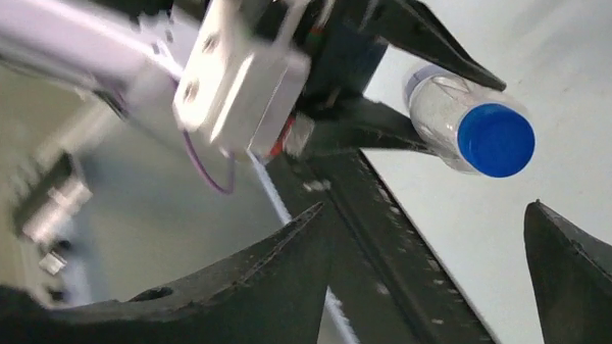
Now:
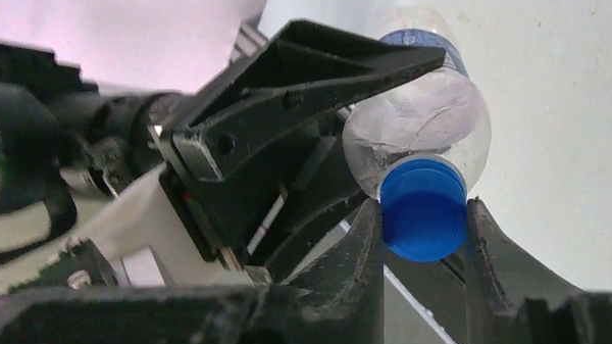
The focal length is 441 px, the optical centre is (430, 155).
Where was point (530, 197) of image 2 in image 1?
[467, 221]
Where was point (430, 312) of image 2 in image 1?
[338, 302]
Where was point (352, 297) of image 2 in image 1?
on the gripper
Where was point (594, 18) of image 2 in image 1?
[564, 93]
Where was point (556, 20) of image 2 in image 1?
[534, 84]
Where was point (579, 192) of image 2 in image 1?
[511, 228]
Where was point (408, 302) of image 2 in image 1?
hidden
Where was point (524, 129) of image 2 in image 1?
hidden
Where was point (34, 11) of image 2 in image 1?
out of view
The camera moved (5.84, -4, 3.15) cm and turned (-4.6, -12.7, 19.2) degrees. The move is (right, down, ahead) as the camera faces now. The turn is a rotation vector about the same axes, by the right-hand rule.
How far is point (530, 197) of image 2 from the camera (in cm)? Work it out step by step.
Same point in image 1: (467, 221)
Lens distortion: small
Without the rotation = (467, 221) rotated by (4.6, 12.7, -19.2) degrees = (581, 155)
Disparity in x = 581 - 530 = 51 px
Pixels from centre = 581 - 430 = 151 px
Depth = (focal length * move right - pixels from centre * move ahead) / disparity = (441 * 5.84 - 151 * 3.15) / 51 = (2575.44 - 475.65) / 51 = 2099.79 / 51 = 41.2 cm
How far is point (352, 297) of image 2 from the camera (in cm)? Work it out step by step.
Same point in image 1: it moves with the camera, so can't triangulate
Depth: about 7.4 cm
